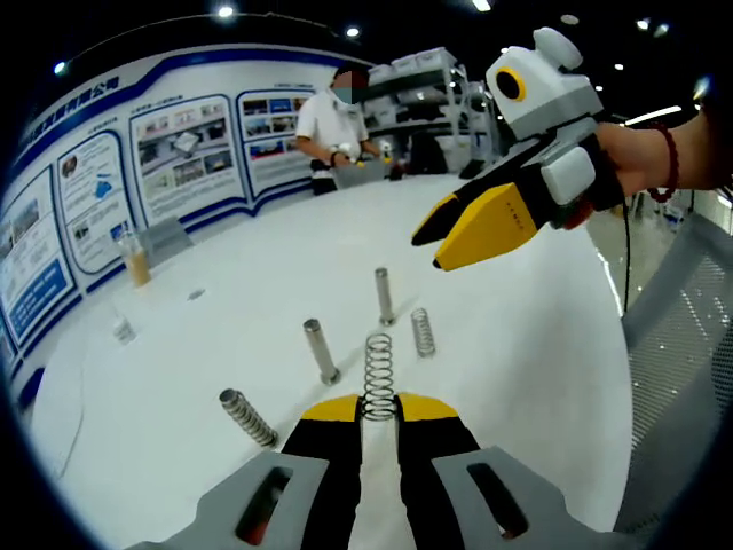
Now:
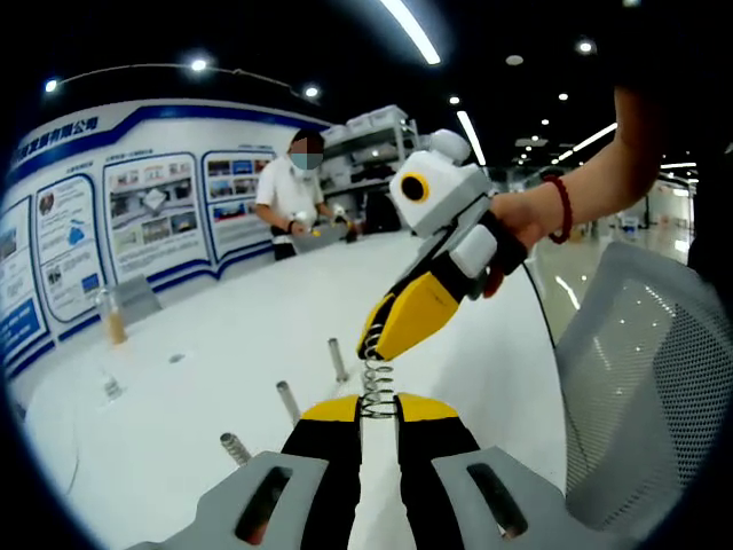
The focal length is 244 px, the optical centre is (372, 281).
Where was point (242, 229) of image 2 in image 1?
[280, 167]
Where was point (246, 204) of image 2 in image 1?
[285, 141]
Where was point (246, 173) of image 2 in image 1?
[285, 111]
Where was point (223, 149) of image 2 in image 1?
[259, 89]
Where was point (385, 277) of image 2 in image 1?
hidden
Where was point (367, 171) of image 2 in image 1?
[413, 112]
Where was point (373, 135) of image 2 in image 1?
[420, 76]
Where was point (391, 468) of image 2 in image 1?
hidden
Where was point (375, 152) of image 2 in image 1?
[420, 95]
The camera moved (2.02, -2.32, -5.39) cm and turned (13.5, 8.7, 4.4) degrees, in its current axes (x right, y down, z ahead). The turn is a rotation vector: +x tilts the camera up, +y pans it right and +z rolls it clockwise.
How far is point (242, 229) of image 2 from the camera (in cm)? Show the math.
Match in image 1: (280, 167)
Lens distortion: too large to triangulate
Estimated depth ~ 221.6 cm
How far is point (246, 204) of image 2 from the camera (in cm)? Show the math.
Match in image 1: (285, 141)
Lens distortion: too large to triangulate
Estimated depth ~ 223.3 cm
